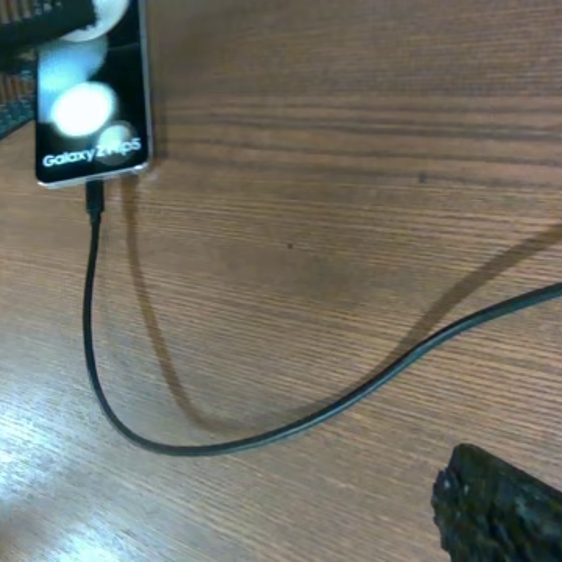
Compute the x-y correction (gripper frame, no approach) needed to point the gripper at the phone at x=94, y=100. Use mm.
Move 67 millimeters to the left and 43 millimeters up.
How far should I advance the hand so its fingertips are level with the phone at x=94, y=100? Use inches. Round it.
Roughly 9 inches.
